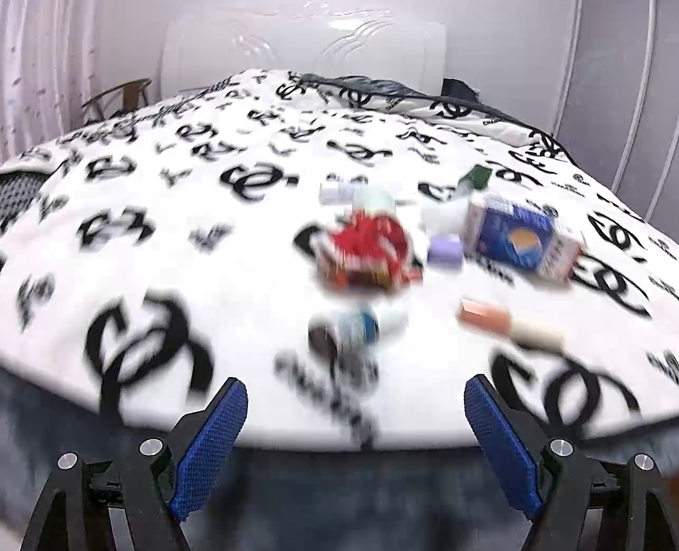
Q1. Could you estimate how far the spot at 218,95 is from the camera? Use inches. Format: JSON
A1. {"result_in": 32.8}

Q2. Tell me the distance from the camera to the wrapper seen at 362,251. Use inches. Format: JSON
A2. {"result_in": 8.6}

Q3. Compare the spot at 536,465 with the spot at 532,226: which one is closer to the camera? Format: JSON
A3. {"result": "spot at 536,465"}

Q4. How far away does the spot at 615,273 sit from the point where this was shot? Use inches. Format: JSON
A4. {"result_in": 10.6}

Q5. Range to the spot at 102,402? Use inches. Format: JSON
A5. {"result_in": 5.8}

Q6. Work out whether the spot at 109,421 or the spot at 622,281 is the more distant one. Format: JSON
A6. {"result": "spot at 622,281"}

